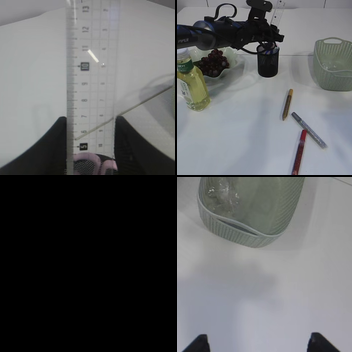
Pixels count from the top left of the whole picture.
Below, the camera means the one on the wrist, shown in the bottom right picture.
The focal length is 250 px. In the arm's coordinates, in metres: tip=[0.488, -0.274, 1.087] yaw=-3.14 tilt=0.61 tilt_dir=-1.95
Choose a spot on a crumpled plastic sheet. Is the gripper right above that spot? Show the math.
Crumpled plastic sheet: at (221, 192)
Going straight down, the gripper lands at: (207, 328)
Gap right in the image ~ 0.016 m
Gap up in the image ~ 0.230 m
Image right, in the arm's axes = (cos(yaw), sin(yaw)) = (cos(-3.14), sin(-3.14)) = (-1.000, -0.002)
Image up, in the arm's axes = (-sin(yaw), cos(yaw)) = (0.002, -1.000)
Move = gap right * image right + gap up * image up = 0.016 * (-1.000, -0.002) + 0.230 * (0.002, -1.000) = (-0.016, -0.230) m
Target = tip + move = (0.488, -0.274) + (-0.016, -0.230) = (0.472, -0.504) m
Distance to move = sqrt((-0.016)**2 + (-0.230)**2) = 0.231 m
Lined up (within 0.02 m)? 0.231 >= 0.02, so no
